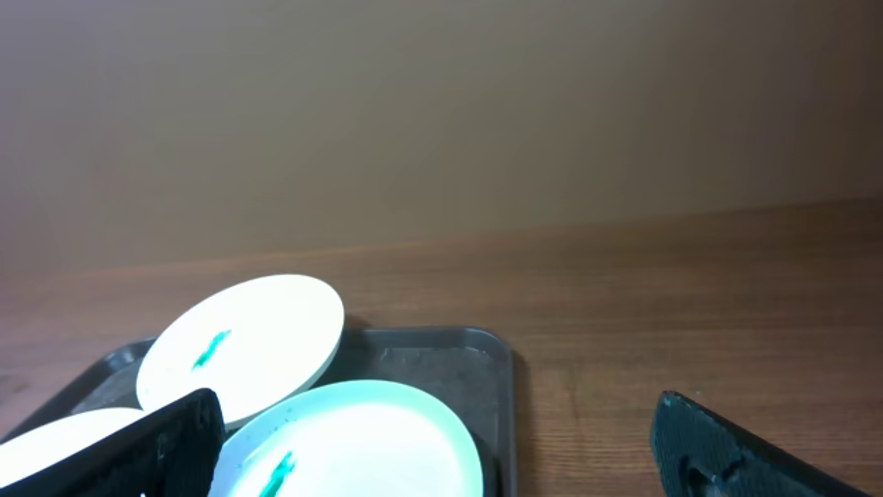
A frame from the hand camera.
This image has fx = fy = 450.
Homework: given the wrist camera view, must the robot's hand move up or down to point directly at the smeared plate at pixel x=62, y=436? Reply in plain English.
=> Down, in the image.
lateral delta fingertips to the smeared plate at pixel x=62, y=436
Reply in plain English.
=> 30 centimeters to the left to line up with the smeared plate at pixel x=62, y=436.
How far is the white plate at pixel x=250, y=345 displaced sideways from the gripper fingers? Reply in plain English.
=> Around 18 centimeters to the left.
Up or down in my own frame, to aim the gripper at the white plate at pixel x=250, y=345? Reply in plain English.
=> To aim directly at the white plate at pixel x=250, y=345, the end effector must shift, in its own frame, down.
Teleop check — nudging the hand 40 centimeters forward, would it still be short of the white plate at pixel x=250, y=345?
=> no
